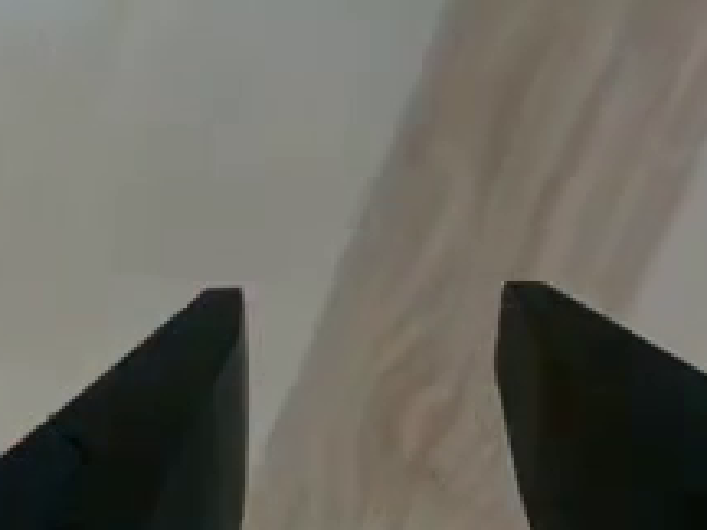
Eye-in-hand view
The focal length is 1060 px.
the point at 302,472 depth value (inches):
6.7
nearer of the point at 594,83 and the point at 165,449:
point at 165,449
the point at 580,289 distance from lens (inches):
6.7
